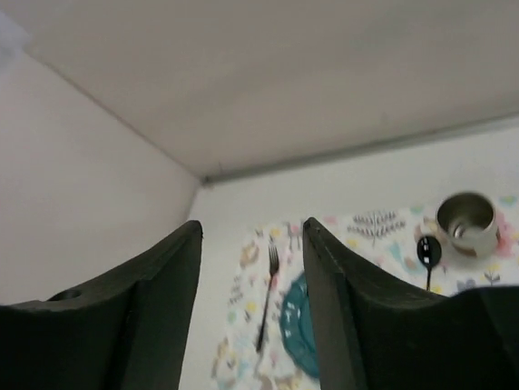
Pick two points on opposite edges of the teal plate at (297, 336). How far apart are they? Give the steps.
True size ≈ 14.4 cm
Edge pixels: (290, 286), (302, 369)
Size in the image = √((302 - 290)² + (369 - 286)²) = 84 px
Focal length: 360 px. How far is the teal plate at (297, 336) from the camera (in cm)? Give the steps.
Distance from the camera = focal length · true size / size in the image = 360 · 14.4 / 84 = 61.7 cm
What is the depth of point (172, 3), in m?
0.62
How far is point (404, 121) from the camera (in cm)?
72.5
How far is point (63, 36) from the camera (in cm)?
75.6
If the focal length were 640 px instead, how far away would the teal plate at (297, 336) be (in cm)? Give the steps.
Distance from the camera = focal length · true size / size in the image = 640 · 14.4 / 84 = 109.7 cm
